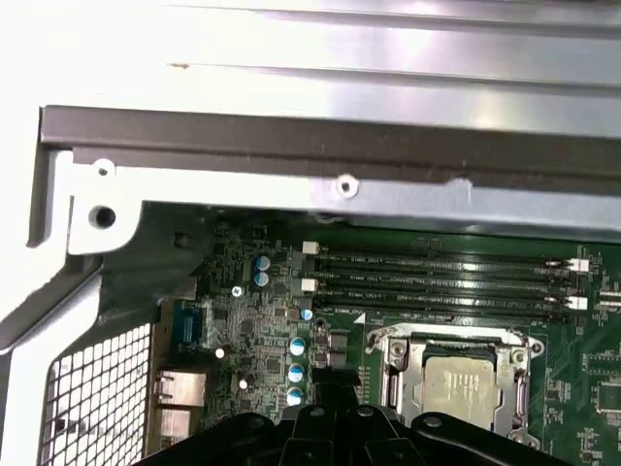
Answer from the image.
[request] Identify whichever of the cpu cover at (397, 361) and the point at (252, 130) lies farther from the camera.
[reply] cpu cover at (397, 361)
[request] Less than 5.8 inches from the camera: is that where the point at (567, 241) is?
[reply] No.
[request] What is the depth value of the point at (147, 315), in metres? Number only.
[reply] 0.184
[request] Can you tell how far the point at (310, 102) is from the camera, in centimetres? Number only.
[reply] 23.9
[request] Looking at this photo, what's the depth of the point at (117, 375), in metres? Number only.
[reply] 0.158
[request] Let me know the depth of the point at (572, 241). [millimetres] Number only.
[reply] 223
